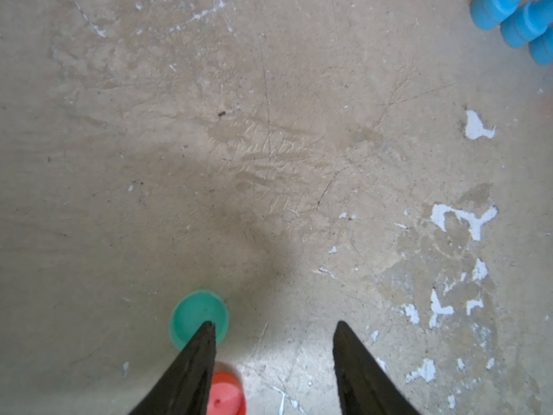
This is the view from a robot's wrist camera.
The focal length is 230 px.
The spot at pixel (22,164) appears at a camera distance of 101 millimetres.
The range from the camera to the spot at pixel (114,381) is 105 millimetres.
The spot at pixel (51,197) lies at a distance from the spot at pixel (195,148) of about 65 millimetres.
